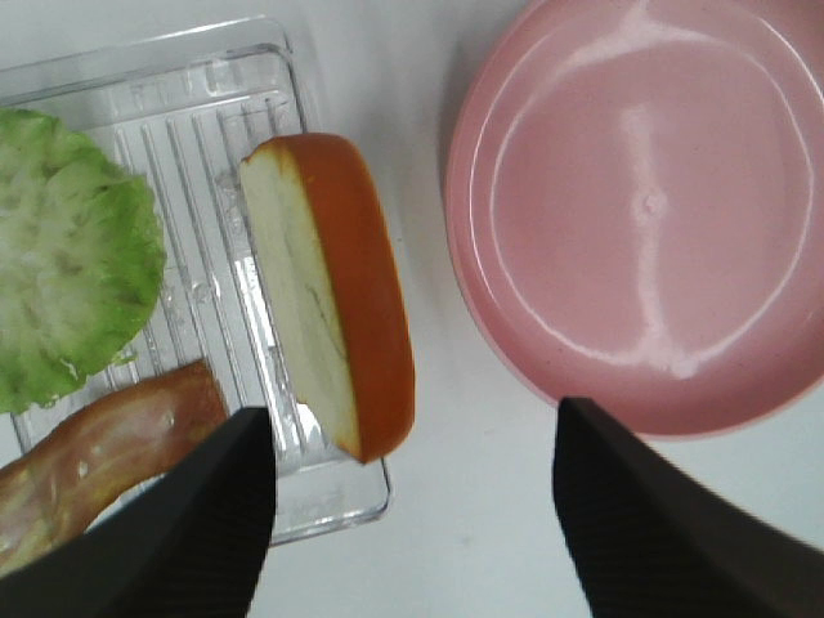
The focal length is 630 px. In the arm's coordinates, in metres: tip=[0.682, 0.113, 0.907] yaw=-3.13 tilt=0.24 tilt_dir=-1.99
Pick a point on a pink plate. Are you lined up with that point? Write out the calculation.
Pink plate: at (636, 173)
Where the gripper would land: (388, 374)
Offset right in the image ≈ 0.127 m
Offset up in the image ≈ 0.058 m
Image right, in the arm's axes = (cos(yaw), sin(yaw)) = (cos(-3.13), sin(-3.13)) = (-1.000, -0.012)
Image up, in the arm's axes = (-sin(yaw), cos(yaw)) = (0.012, -1.000)
Move = offset right * image right + offset up * image up = 0.127 * (-1.000, -0.012) + 0.058 * (0.012, -1.000) = (-0.126, -0.060) m
Goal = tip + move = (0.682, 0.113) + (-0.126, -0.060) = (0.556, 0.053) m
Distance to move = sqrt((-0.126)^2 + (-0.060)^2) = 0.140 m
Lined up (within 0.02 m)? 0.140 >= 0.02, so no
